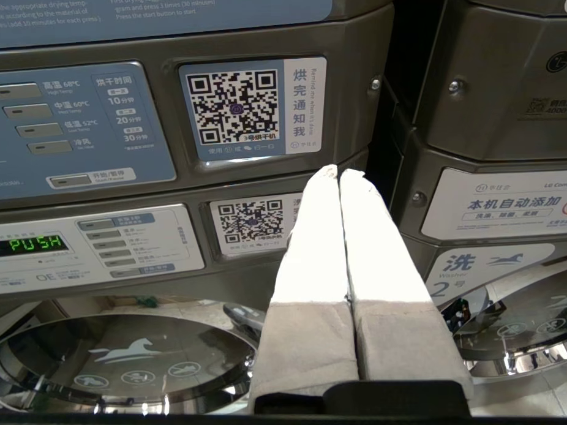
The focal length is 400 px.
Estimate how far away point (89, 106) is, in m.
0.268
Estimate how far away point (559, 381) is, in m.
1.098
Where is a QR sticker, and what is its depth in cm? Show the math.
Position in the image: (234, 96)
Edge pixels: (193, 110), (278, 104)
Span in the image = √((278 - 193)² + (110 - 104)²) = 85 px
Real span ≈ 6.1 cm
Distance from the camera = focal length × real span / span in the image = 400 × 6.1 / 85 = 28.7 cm
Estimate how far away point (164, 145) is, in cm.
30.2
